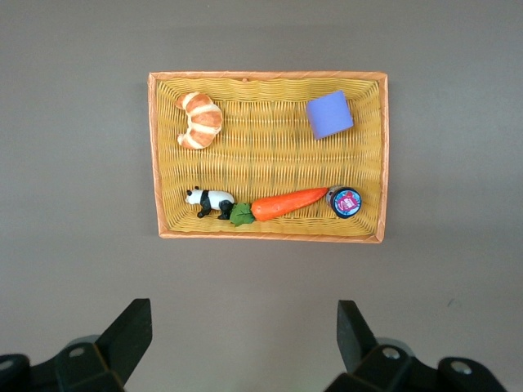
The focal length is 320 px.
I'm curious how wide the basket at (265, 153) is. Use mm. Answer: 276
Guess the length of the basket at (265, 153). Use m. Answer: 0.393
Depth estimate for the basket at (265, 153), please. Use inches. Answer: 22.9
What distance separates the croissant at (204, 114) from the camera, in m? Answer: 0.530
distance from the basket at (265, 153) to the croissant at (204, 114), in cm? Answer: 12.9
